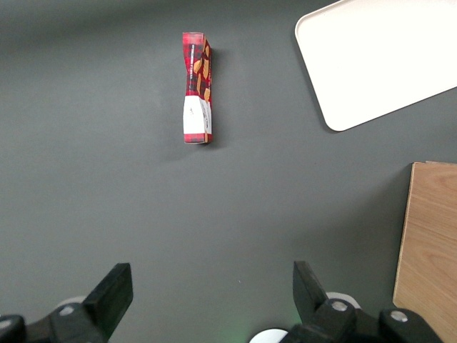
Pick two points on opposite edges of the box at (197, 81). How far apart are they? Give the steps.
True span ≈ 20.7 cm
Opposite edges: (197, 32), (197, 143)
Span in the image = 143 − 32 = 111 px
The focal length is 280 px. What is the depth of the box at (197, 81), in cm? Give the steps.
Depth = focal length × true span ÷ span in the image = 280 × 20.7 ÷ 111 = 52.2 cm
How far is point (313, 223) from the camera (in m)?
0.663
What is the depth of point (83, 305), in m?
0.111
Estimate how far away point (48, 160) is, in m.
0.661
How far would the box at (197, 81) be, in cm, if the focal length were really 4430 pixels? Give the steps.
Depth = focal length × true span ÷ span in the image = 4430 × 20.7 ÷ 111 = 826.1 cm
